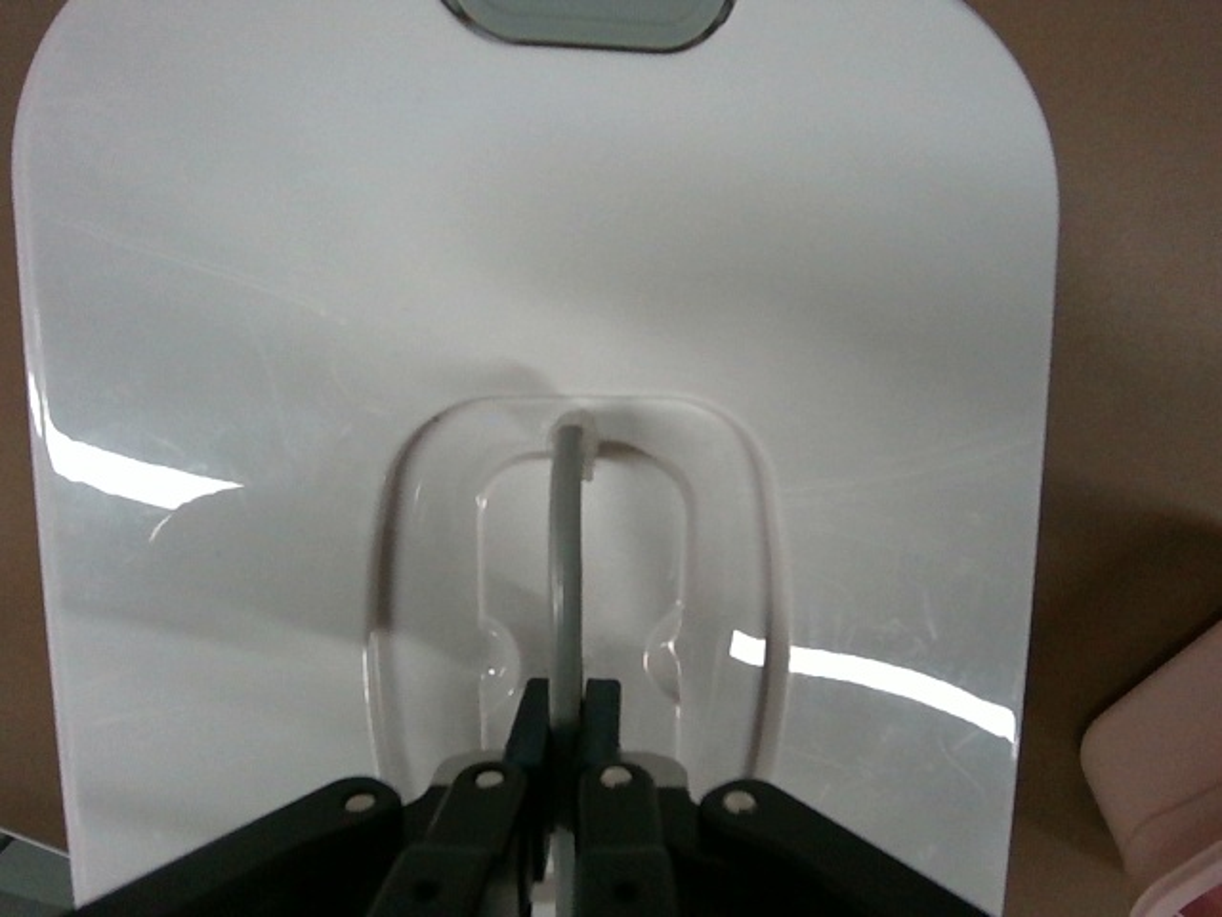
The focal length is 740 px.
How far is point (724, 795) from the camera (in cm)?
11.1
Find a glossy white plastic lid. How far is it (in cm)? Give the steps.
Location: (337, 239)
Opposite edges: (34, 442), (1038, 457)
Apparent size = sqrt((1038 - 34)^2 + (457 - 442)^2) = 1004 px
True size ≈ 23.4 cm
Depth = focal length * true size / apparent size = 740 * 23.4 / 1004 = 17.2 cm
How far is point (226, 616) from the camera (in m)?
0.17
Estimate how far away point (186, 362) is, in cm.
16.5
